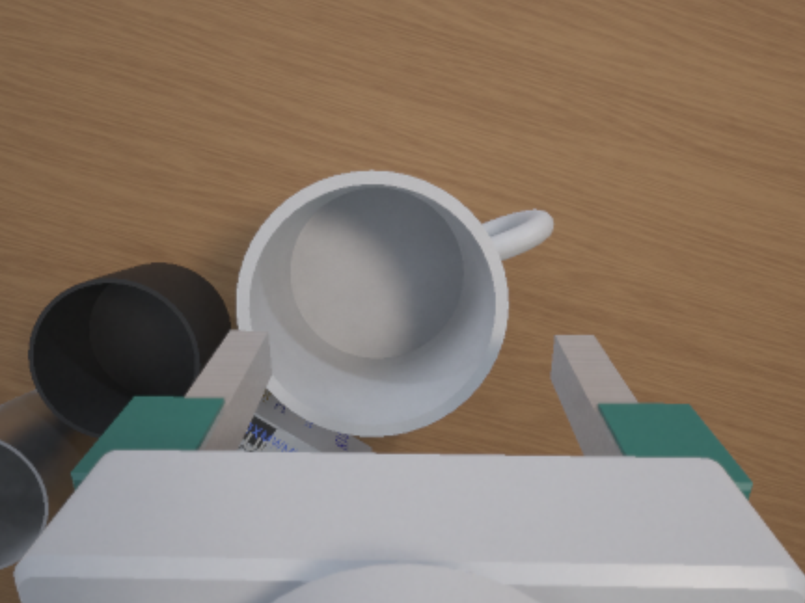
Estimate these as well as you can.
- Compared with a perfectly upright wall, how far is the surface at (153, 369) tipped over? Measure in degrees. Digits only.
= 90
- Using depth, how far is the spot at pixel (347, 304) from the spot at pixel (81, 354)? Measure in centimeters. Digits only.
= 13
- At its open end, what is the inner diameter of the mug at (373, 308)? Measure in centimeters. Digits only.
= 9
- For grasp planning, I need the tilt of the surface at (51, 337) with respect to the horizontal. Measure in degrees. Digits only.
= 90
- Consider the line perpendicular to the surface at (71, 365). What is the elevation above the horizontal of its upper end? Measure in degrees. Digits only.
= 1
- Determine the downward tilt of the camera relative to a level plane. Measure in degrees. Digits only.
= 78
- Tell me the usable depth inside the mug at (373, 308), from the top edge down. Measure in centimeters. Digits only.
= 7
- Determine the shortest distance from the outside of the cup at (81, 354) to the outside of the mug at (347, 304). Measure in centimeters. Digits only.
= 3
